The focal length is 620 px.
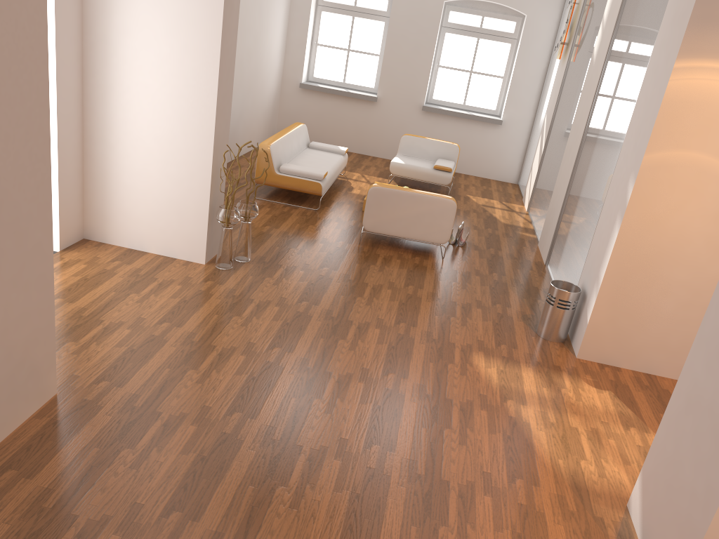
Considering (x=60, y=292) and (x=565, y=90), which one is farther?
(x=565, y=90)

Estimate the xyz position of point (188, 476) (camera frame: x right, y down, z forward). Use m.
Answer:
(-0.83, 1.00, 3.01)

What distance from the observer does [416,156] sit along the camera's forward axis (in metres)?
9.42

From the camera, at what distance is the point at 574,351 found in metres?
4.95

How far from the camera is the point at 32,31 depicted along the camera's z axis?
104 inches

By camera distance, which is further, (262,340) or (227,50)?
(227,50)

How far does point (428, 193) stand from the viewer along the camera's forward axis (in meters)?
6.24

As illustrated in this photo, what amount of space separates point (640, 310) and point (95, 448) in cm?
379

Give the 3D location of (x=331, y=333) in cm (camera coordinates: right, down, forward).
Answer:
(-21, 47, 460)

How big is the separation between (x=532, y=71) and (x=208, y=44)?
21.9 feet

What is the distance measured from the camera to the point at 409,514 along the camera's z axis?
301 cm

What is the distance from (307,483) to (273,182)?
4746mm

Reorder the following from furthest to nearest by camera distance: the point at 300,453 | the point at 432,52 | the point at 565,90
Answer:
the point at 432,52
the point at 565,90
the point at 300,453

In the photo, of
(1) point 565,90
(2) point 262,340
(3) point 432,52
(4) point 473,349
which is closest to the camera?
(2) point 262,340

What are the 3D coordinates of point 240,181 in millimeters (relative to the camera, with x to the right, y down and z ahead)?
(-1528, -1132, 7996)

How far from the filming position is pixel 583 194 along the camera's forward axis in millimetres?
5855

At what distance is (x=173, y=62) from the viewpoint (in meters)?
4.81

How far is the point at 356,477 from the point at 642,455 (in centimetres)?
183

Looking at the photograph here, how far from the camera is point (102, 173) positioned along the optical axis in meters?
5.24

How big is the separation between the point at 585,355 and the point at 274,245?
118 inches

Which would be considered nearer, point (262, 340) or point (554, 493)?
point (554, 493)

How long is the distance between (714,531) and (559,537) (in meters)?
0.74

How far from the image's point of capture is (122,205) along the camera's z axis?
5309 mm
